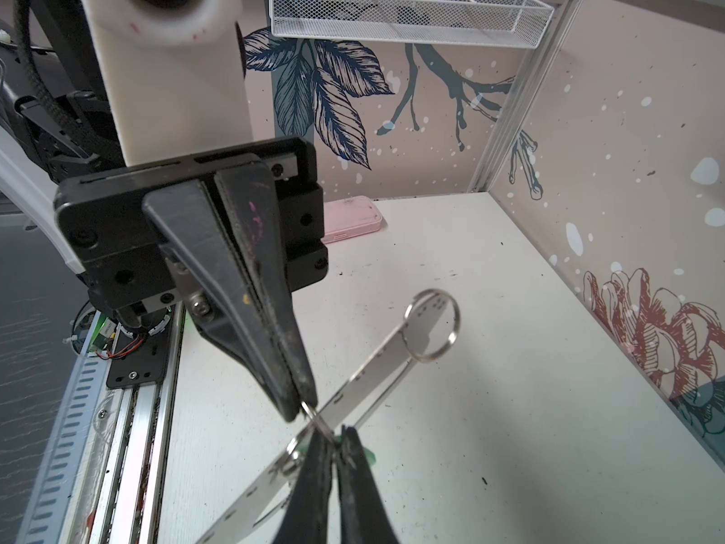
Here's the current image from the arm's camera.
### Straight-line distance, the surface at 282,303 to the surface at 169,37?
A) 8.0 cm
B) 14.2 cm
A) 8.0 cm

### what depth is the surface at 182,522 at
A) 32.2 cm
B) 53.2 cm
A) 32.2 cm

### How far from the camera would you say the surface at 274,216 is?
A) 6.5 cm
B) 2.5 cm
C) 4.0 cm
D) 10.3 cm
D) 10.3 cm

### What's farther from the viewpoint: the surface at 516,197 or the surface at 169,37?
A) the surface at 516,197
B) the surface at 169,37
A) the surface at 516,197

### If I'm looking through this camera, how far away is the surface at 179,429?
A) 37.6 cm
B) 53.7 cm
A) 37.6 cm

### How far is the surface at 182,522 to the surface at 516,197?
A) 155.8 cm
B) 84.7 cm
B) 84.7 cm

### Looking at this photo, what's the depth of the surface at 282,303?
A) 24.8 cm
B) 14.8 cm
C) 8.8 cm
C) 8.8 cm

